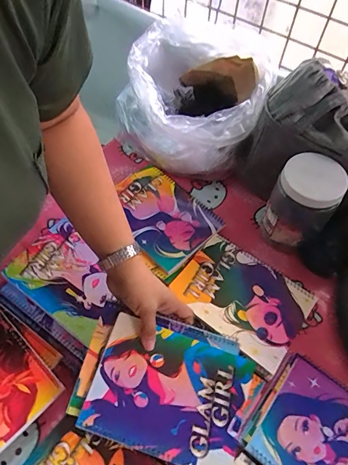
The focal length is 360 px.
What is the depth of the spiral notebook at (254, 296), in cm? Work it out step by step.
Opposite edges: (194, 255), (296, 336)
Physical size ≈ 20.8 cm
Size in the image = √((296 − 194)² + (336 − 255)²) = 130 px
Distance = focal length × physical size / size in the image = 360 × 20.8 / 130 = 57.6 cm
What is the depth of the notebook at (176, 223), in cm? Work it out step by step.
Opposite edges: (123, 179), (194, 253)
Physical size ≈ 18.6 cm
Size in the image = √((194 − 123)² + (253 − 179)²) = 103 px
Distance = focal length × physical size / size in the image = 360 × 18.6 / 103 = 65.0 cm
